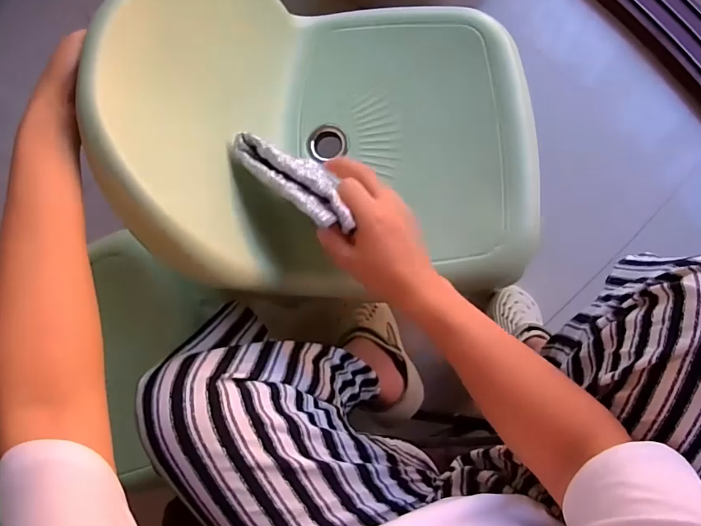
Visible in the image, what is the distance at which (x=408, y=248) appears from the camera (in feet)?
1.367

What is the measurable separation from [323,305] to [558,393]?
0.509 m

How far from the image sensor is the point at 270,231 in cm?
52.3

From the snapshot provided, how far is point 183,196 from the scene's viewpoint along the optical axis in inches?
14.89

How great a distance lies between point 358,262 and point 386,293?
0.034 m

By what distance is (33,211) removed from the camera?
28.1 centimetres

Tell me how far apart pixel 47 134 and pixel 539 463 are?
17.19 inches

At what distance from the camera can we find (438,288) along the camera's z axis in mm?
414

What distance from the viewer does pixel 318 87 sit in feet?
1.844

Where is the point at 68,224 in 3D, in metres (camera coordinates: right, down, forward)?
(-0.185, -0.027, 0.296)

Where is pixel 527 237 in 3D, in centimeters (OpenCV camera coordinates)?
(18.9, -2.8, 51.7)

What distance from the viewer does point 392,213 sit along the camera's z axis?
16.51 inches

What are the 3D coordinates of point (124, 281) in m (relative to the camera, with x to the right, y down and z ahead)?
(-0.284, 0.021, 0.593)

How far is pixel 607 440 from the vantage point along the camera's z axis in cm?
32.4

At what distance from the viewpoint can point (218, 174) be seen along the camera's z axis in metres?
0.419
